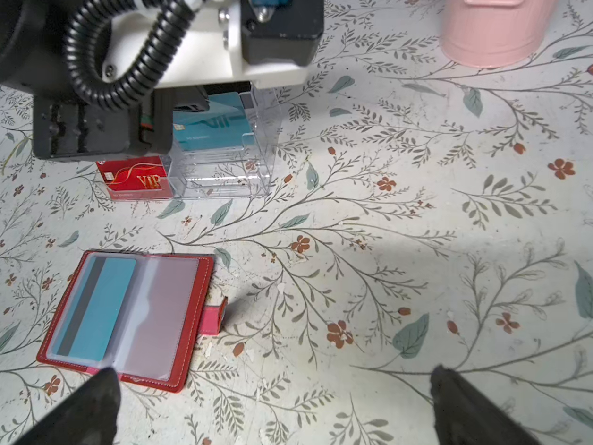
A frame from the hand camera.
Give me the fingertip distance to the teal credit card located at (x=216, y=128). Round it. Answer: about 26 centimeters
